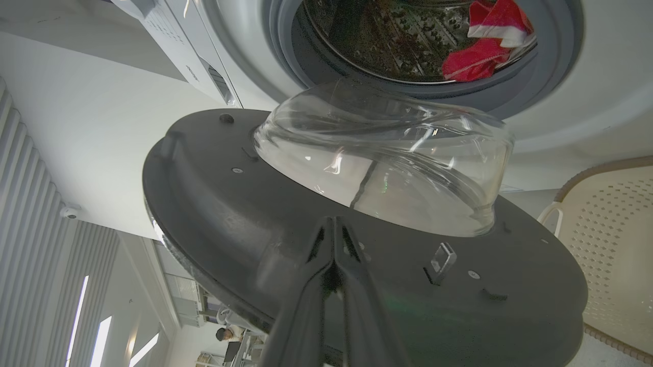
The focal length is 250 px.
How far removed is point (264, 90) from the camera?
0.357 meters

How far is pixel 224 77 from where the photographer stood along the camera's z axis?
372 mm

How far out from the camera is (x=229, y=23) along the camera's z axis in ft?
0.891

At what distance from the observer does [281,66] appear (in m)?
0.316

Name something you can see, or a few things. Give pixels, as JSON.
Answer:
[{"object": "drum", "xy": [388, 46]}]

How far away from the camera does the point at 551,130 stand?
11.27 inches

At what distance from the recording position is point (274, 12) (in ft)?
0.793
